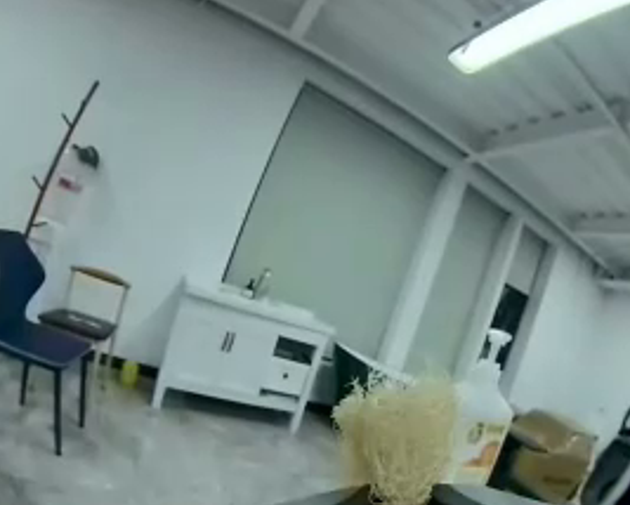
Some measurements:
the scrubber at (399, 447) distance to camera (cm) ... 9
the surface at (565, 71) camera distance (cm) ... 197
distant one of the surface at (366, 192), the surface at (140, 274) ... surface at (366, 192)
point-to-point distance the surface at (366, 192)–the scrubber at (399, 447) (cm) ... 321
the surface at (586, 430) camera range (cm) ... 215
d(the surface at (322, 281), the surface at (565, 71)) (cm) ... 246
